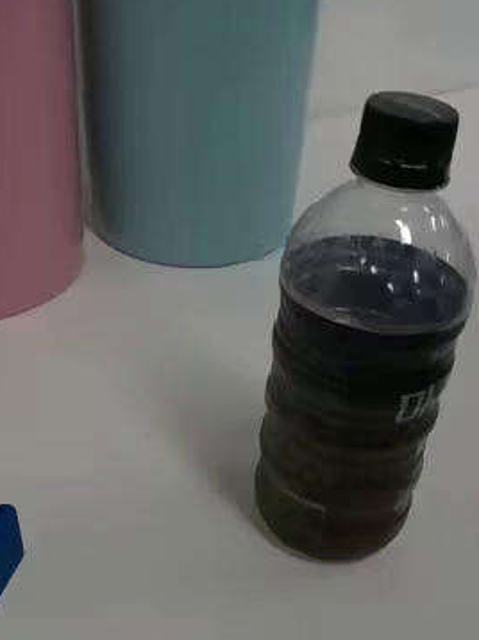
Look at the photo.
Q1. Check whether the distance from the camera to point (233, 61) is below 600 mm. (Y/N)
A1. Y.

Q2. How far back is the light blue bin seen at (204, 67) relative to point (445, 295), as seen by the camera? Roughly is fine.
A2. 180 mm.

Q3. What's the camera depth reading for point (61, 24)? Roughly is fine.
A3. 374 mm.

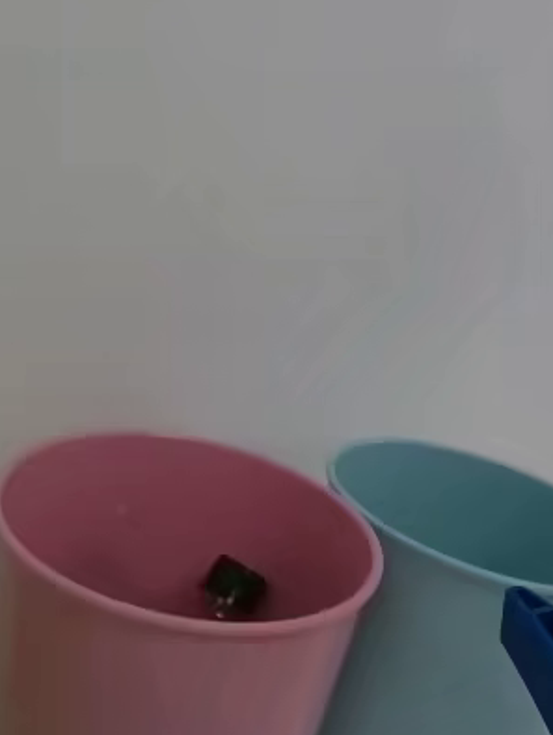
Q4. Check whether the distance from the camera to the PET bottle seen at (231, 581) is below 210 mm. (Y/N)
A4. N.

Q5. What's the camera depth reading for point (105, 17)? Roughly is fine.
A5. 316 mm.

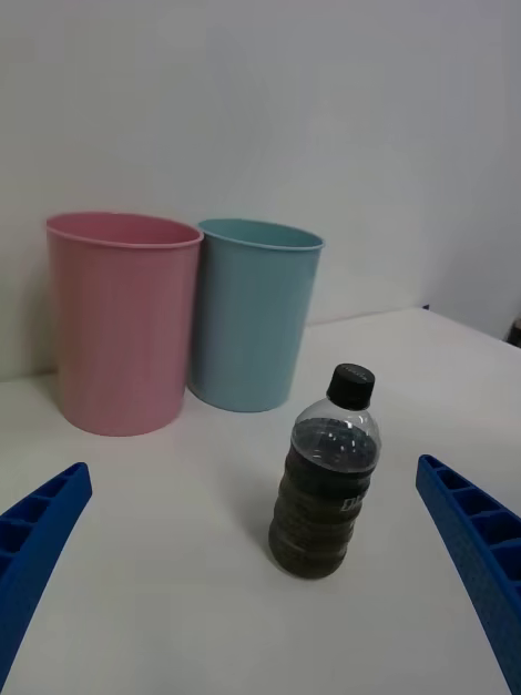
Q6. Check whether the distance from the camera to point (234, 551) is below 200 mm. (Y/N)
A6. N.

Q7. What's the camera depth reading for point (95, 61)? Roughly is fine.
A7. 466 mm.

